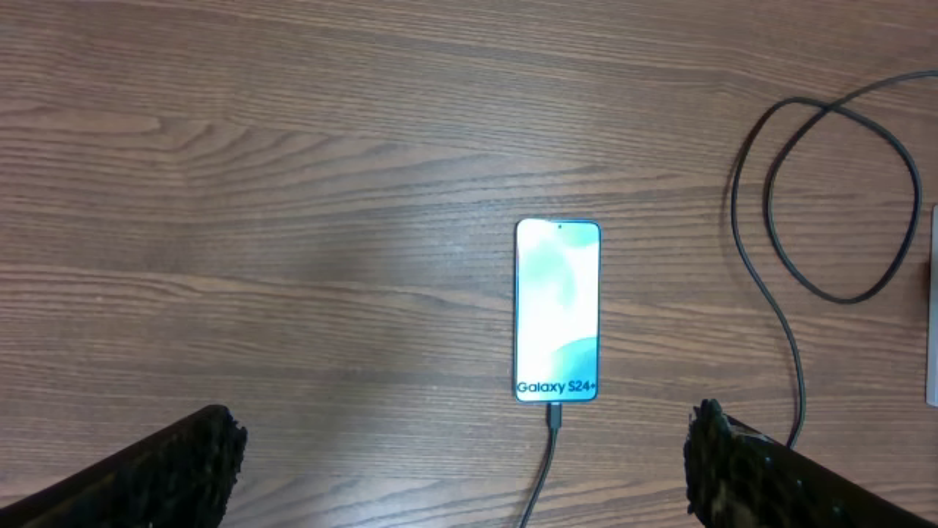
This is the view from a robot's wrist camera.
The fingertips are 0.314 metres off the tabletop.
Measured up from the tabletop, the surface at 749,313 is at 0.000 metres.
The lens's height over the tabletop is 0.408 metres.
